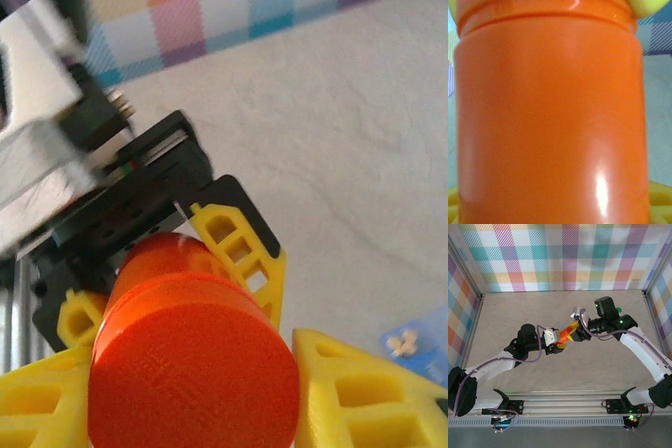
how much to move the arm left or right and up or down so it lines up with the cap seen at 191,354
A rough figure will do. Answer: right: 2 mm / up: 20 mm
How far should the end effector advance along its axis to be level with the blue box seen at 431,339? A rough figure will do. Answer: 186 mm
Gripper needs to go left or right to reach the blue box seen at 431,339? Answer: right
